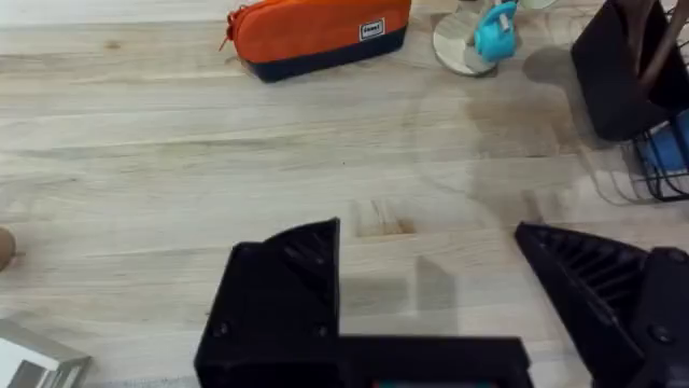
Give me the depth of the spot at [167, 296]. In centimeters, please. Around 46 centimeters.
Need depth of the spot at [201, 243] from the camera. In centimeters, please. Around 47 centimeters.
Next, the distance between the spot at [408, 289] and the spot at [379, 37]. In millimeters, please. Around 331 millimeters.
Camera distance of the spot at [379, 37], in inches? Around 21 inches.
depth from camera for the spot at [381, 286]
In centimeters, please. Around 47 centimeters.
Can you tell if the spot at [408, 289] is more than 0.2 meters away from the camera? Yes.
